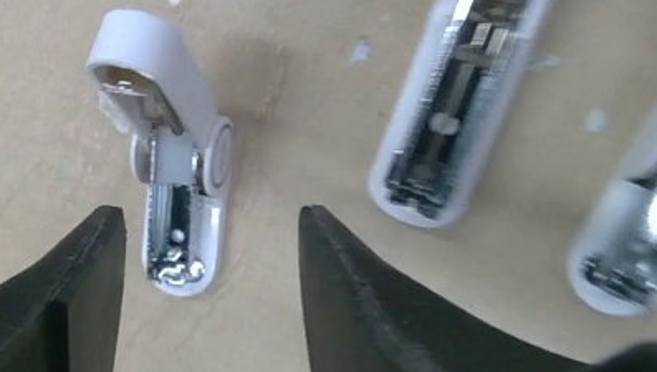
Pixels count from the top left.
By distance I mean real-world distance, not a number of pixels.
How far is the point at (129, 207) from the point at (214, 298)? 4.5 cm
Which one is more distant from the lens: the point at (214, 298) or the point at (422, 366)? the point at (214, 298)
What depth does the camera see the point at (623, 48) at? 21.7 cm
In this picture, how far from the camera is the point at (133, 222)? 25.5 cm
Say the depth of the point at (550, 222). 23.1 cm
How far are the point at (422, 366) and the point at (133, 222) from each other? 19.9 cm
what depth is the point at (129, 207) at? 25.4 cm
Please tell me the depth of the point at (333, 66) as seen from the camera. 23.1 cm
